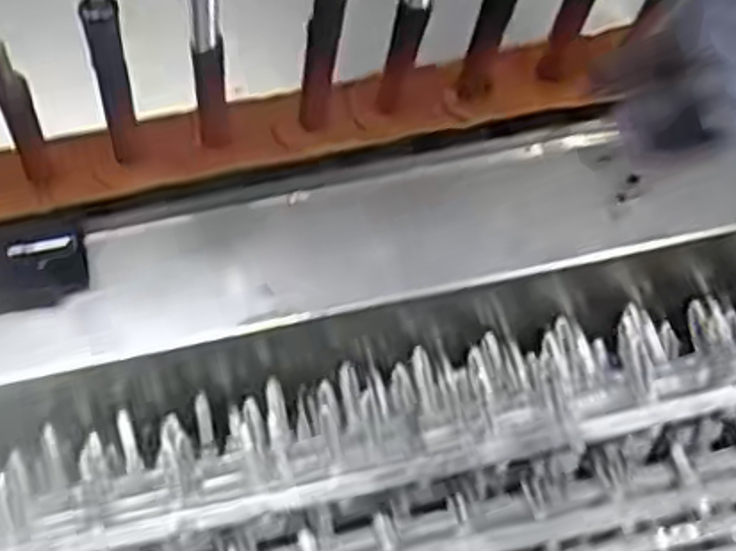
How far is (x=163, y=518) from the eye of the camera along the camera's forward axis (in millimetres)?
576

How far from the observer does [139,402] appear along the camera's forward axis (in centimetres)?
65.7

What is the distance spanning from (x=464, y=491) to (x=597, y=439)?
0.279 ft

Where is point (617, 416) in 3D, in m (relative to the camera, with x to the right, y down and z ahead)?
(0.144, 0.081, 0.633)

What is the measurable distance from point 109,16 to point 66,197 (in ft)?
0.449

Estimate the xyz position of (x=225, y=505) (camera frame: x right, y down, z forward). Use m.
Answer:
(-0.081, 0.129, 0.582)

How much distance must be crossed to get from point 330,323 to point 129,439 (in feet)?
0.479

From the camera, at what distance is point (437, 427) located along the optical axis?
24.70 inches

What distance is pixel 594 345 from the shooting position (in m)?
0.693

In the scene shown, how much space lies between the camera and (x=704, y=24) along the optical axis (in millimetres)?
335

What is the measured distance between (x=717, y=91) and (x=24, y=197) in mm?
379

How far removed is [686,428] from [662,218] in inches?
5.10

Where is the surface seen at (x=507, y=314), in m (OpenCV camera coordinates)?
(0.090, 0.025, 0.700)

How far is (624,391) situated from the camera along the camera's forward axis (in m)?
0.632

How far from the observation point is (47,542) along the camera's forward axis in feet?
1.835

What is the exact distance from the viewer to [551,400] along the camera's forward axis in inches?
24.72

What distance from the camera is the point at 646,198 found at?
2.034ft
